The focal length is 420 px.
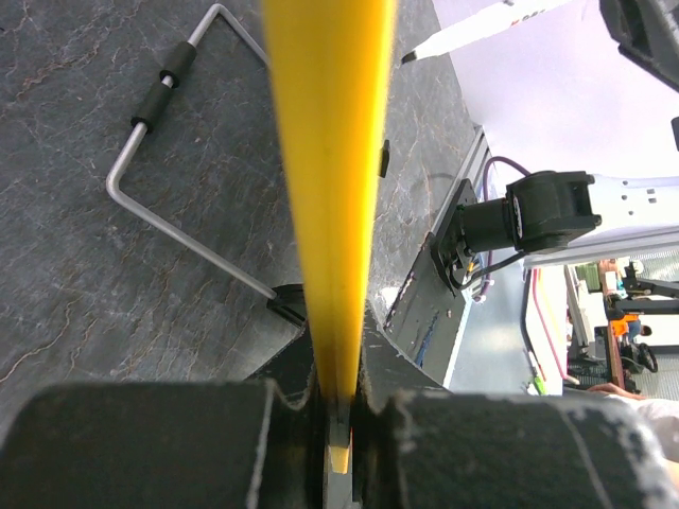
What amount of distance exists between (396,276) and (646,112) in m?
0.57

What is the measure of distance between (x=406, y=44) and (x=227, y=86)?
34.2cm

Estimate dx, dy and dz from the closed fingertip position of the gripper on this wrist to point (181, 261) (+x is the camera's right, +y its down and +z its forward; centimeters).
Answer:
(-7.9, -1.7, 5.6)

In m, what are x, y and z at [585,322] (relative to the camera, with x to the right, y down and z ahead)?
(0.812, 0.229, 1.402)

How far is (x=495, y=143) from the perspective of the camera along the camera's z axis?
0.79 m

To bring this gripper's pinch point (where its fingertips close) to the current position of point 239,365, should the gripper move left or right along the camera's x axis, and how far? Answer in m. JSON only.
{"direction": "left", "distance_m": 0.055}

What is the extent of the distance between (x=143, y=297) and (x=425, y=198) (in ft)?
1.18

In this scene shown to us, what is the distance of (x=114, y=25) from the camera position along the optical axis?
0.19 m

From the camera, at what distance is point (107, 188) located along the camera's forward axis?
0.589ft

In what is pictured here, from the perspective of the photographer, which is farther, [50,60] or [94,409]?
[50,60]

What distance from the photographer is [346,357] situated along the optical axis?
0.223ft

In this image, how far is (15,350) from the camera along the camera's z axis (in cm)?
14.4

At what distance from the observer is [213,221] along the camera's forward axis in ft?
0.74

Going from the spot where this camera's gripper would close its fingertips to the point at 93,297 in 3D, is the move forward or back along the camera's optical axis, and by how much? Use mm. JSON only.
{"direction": "forward", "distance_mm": 19}

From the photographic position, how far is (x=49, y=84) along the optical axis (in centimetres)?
16.7

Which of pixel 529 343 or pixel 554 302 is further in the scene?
pixel 554 302

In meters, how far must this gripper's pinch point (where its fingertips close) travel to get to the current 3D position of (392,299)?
0.23

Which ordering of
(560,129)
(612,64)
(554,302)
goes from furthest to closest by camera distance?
(554,302) > (560,129) > (612,64)

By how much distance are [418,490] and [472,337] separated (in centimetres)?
53.8

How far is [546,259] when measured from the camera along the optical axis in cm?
83.3

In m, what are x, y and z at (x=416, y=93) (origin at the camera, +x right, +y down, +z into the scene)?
(0.087, -0.201, 0.515)

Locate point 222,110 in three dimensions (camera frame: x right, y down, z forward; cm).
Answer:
(-7.3, -8.5, 24.3)

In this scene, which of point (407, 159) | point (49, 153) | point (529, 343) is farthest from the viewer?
point (529, 343)

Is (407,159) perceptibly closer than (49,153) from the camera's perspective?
No

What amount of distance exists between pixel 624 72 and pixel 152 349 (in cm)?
75.4

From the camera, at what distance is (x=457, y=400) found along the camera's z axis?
0.108 ft

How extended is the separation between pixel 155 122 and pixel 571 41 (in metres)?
0.66
